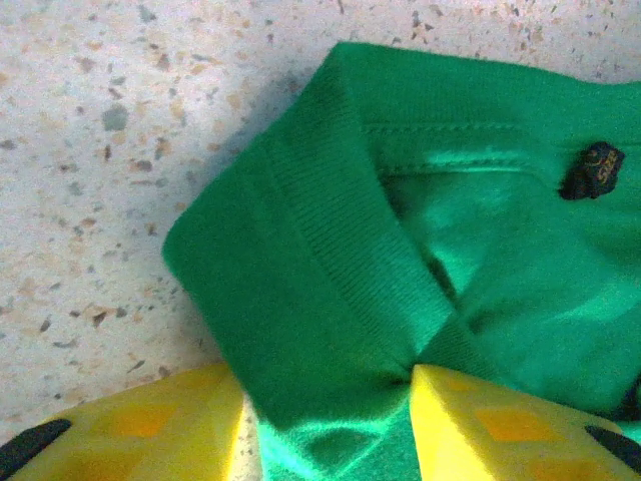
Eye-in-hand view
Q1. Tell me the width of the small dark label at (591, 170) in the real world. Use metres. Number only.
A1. 0.015

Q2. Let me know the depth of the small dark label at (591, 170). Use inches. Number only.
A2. 4.6

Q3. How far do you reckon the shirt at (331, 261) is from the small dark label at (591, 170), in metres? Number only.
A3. 0.090

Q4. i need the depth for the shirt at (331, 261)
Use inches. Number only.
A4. 3.3

